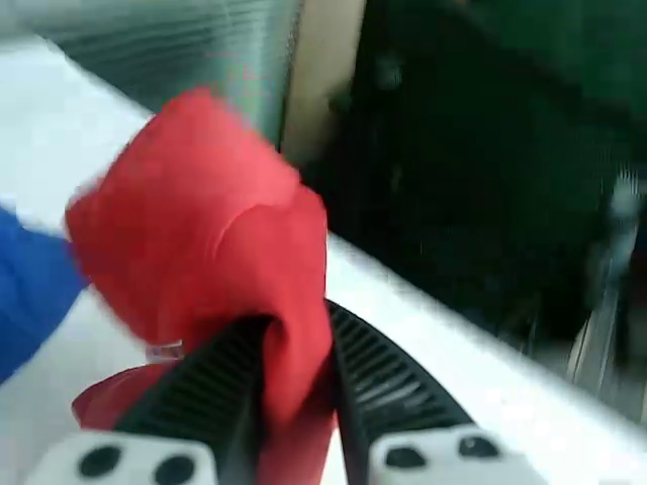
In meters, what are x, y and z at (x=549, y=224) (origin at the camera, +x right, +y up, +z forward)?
(0.306, 0.026, 0.645)

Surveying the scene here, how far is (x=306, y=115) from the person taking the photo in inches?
45.90

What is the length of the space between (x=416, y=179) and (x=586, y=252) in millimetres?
264

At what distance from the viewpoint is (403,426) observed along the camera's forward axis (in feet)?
0.276

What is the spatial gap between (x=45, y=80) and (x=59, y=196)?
0.229 meters

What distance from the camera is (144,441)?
7.5cm

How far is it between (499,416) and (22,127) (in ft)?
1.994

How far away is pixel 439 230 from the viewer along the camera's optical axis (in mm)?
750

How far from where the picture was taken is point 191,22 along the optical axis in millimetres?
833

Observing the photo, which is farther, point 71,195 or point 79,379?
point 71,195

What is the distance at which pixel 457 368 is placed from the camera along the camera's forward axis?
0.461 m

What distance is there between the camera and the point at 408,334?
18.67 inches

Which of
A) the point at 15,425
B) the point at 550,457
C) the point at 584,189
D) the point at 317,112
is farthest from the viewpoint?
the point at 317,112

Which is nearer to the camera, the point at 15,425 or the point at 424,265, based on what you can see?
the point at 15,425

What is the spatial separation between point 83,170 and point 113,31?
0.383 m

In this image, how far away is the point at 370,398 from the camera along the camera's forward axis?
92 mm

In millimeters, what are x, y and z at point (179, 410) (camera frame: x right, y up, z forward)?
(-29, -32, 87)

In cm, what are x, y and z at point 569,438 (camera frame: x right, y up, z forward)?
(22.7, -18.7, 43.8)

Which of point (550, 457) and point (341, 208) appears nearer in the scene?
point (550, 457)

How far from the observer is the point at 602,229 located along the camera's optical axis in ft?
2.003

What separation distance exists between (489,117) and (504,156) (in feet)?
0.186

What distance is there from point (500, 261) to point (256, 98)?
642 mm

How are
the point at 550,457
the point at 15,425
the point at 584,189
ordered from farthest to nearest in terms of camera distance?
1. the point at 584,189
2. the point at 550,457
3. the point at 15,425
